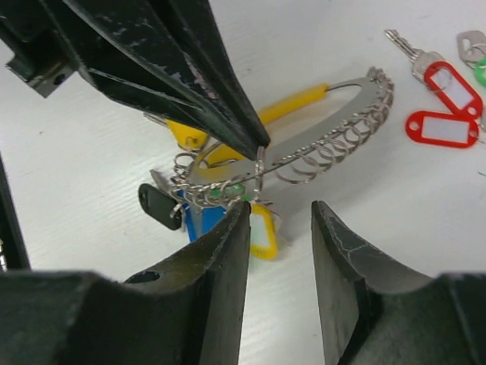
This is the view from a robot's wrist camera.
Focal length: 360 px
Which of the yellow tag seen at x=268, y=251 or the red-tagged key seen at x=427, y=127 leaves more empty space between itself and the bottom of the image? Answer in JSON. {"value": "the red-tagged key"}
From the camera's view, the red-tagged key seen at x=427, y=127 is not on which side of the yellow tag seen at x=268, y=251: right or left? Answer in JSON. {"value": "left"}
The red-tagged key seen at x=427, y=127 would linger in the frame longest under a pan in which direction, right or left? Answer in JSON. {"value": "right"}
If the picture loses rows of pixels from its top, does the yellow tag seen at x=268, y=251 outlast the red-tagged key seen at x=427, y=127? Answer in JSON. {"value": "yes"}
